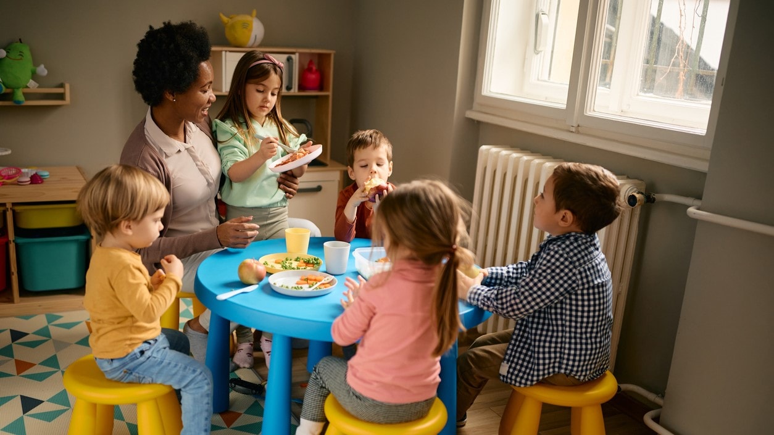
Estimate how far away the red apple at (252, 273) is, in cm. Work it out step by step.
Opposite edges: (237, 271), (266, 271)
True size ~ 8.1 cm
Size in pixels = 266 - 237 = 29 px
Focal length ~ 660 px
Depth = focal length * true size / size in pixels = 660 * 8.1 / 29 = 184.3 cm
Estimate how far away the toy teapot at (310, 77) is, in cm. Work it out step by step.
Opposite edges: (310, 59), (310, 91)
True size ~ 18.0 cm
Size in pixels = 91 - 59 = 32 px
Depth = focal length * true size / size in pixels = 660 * 18.0 / 32 = 371.2 cm
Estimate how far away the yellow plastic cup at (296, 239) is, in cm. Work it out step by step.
Opposite edges: (297, 227), (297, 254)
True size ~ 8.5 cm
Size in pixels = 254 - 227 = 27 px
Depth = focal length * true size / size in pixels = 660 * 8.5 / 27 = 207.8 cm
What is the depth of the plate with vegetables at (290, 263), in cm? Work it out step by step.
Opposite edges: (262, 264), (321, 260)
True size ~ 18.1 cm
Size in pixels = sqrt((321 - 262)**2 + (264 - 260)**2) = 59 px
Depth = focal length * true size / size in pixels = 660 * 18.1 / 59 = 202.5 cm
